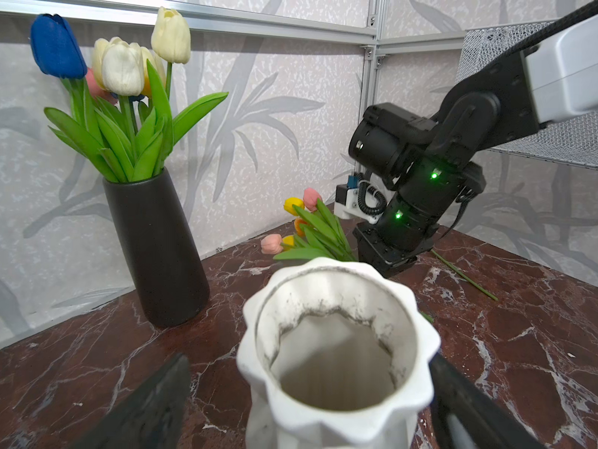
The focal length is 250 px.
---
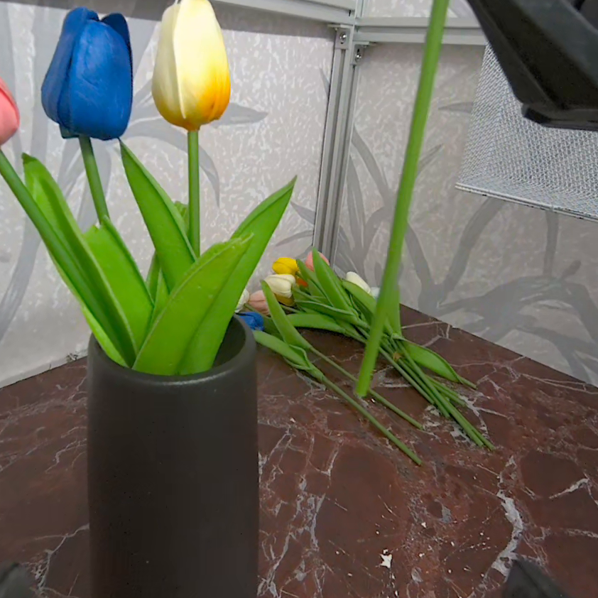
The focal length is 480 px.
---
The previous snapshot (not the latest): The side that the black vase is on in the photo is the left.
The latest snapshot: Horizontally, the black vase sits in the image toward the left.
